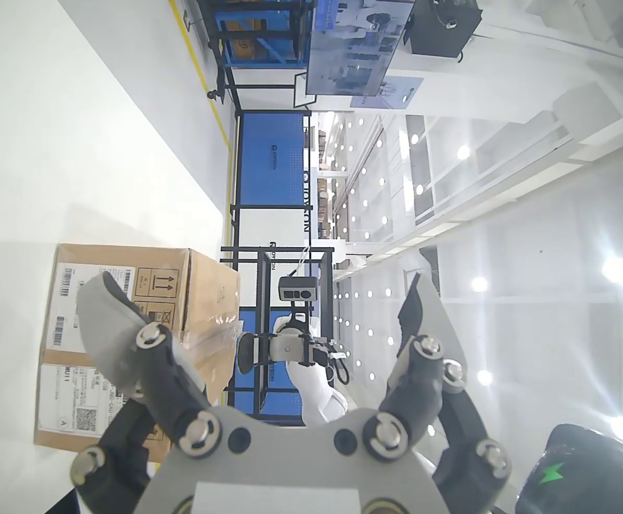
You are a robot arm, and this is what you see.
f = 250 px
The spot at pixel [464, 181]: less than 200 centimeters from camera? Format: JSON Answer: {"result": false}
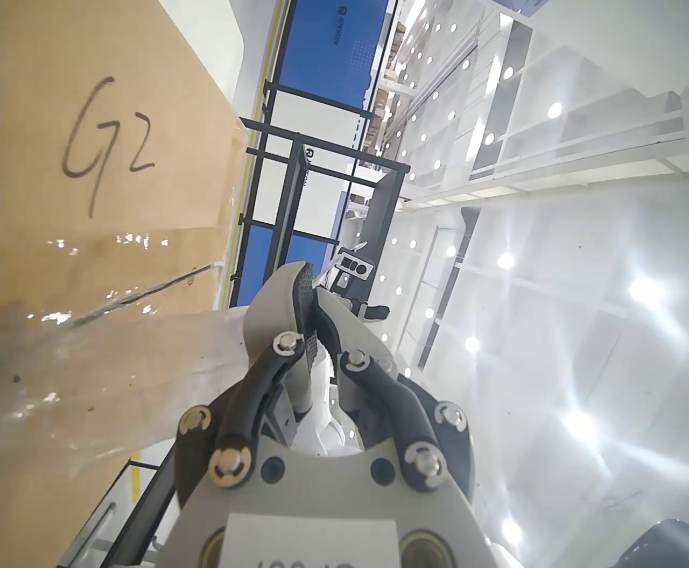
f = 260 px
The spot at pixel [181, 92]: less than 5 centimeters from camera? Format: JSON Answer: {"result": false}
